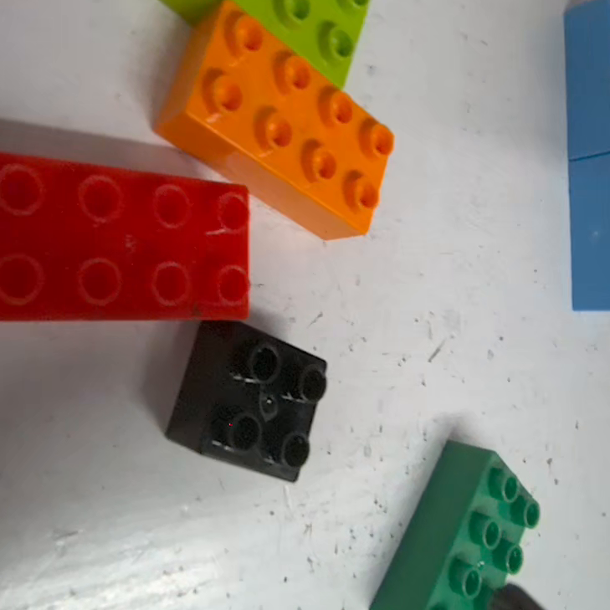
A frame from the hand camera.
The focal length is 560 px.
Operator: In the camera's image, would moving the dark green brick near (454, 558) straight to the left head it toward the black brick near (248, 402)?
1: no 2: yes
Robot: 2
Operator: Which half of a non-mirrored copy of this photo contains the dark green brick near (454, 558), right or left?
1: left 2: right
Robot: 2
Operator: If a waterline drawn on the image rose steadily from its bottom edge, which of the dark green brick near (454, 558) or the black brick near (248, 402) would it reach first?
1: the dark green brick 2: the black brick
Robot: 1
